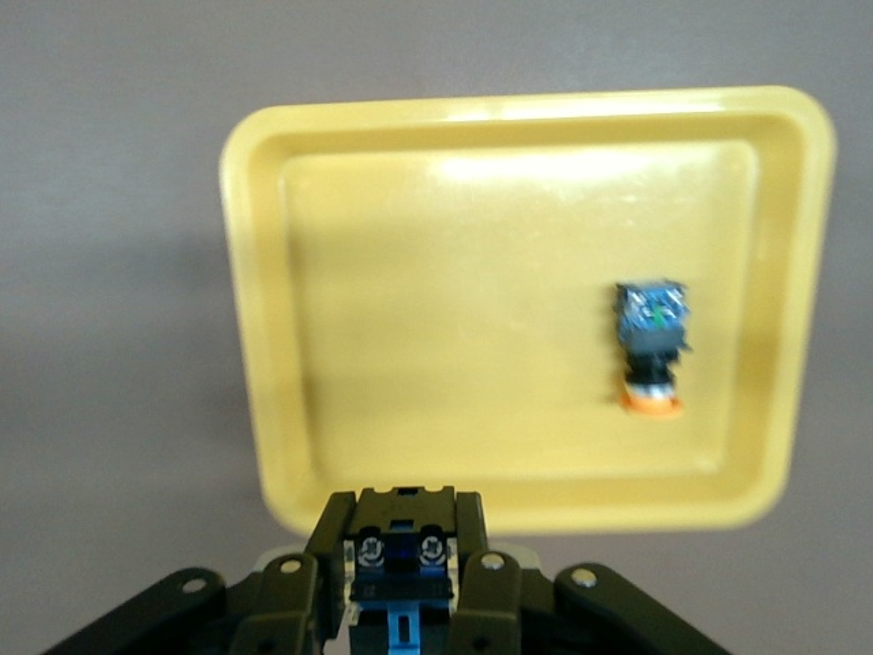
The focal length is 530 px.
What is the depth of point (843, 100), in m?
0.298
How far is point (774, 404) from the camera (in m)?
0.321
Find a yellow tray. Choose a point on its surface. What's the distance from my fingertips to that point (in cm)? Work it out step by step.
Where the fingertips would meet: at (405, 522), depth ≈ 16.4 cm
Yellow tray: at (431, 251), depth ≈ 32.7 cm
Ahead = object depth − fingertip depth = 32.7 − 16.4 = 16.3 cm
Right of the fingertips ≈ 0.6 cm
Down from the fingertips ≈ -10.8 cm
Straight-line distance = √(ahead² + right² + down²) = √(16.3² + 0.6² + (-10.8)²) = 19.6 cm
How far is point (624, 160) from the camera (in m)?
0.310
